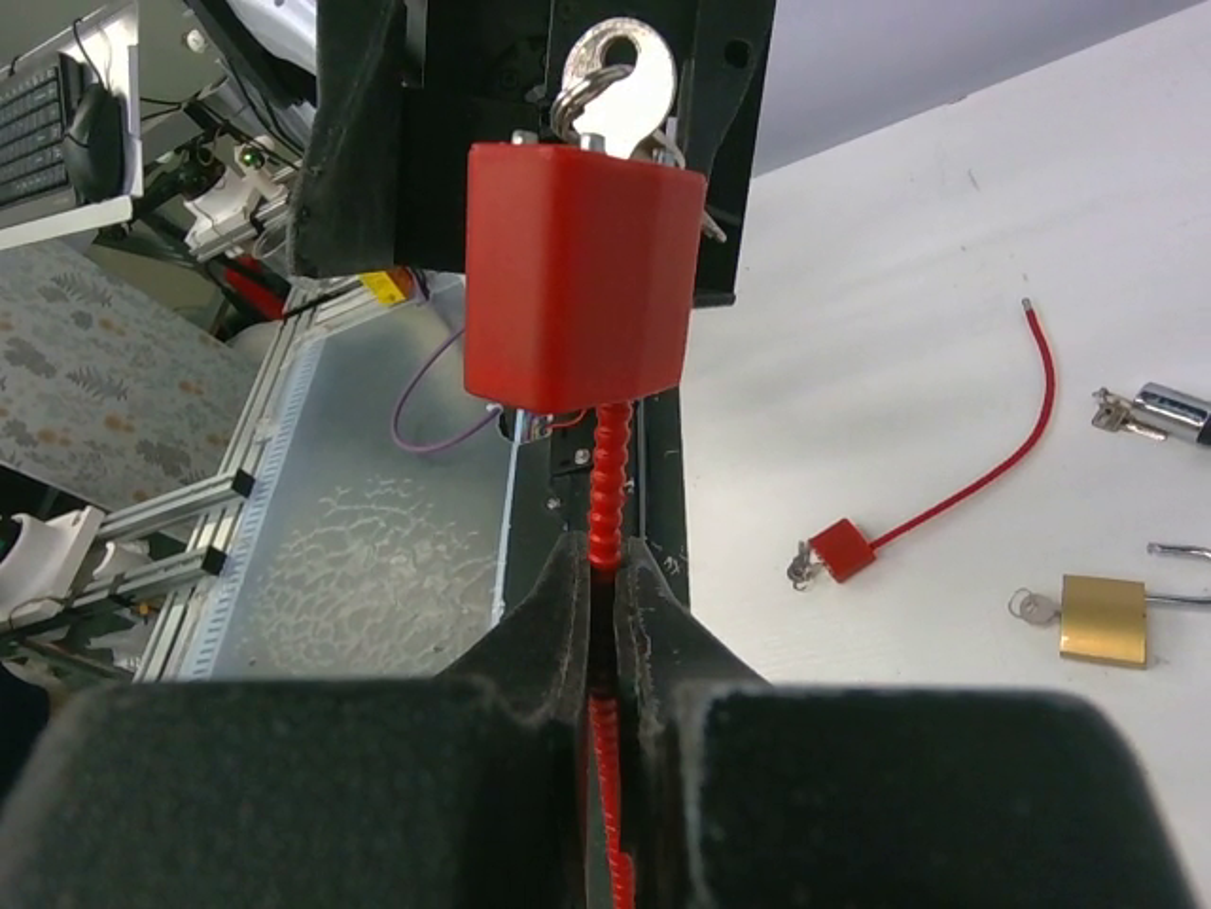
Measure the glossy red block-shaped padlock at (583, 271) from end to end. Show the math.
Real span ≈ 3.3 cm
Edge pixels: (578, 407), (588, 152)
Span in the image = √((588 - 578)² + (407 - 152)²) = 255 px
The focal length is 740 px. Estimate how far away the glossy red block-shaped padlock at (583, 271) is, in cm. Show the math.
Depth = focal length · real span / span in the image = 740 · 3.3 / 255 = 9.6 cm
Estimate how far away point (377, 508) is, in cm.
76.0
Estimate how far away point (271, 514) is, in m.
0.840
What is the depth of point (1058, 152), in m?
0.623
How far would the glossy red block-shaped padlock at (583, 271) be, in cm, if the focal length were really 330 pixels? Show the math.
Depth = focal length · real span / span in the image = 330 · 3.3 / 255 = 4.3 cm
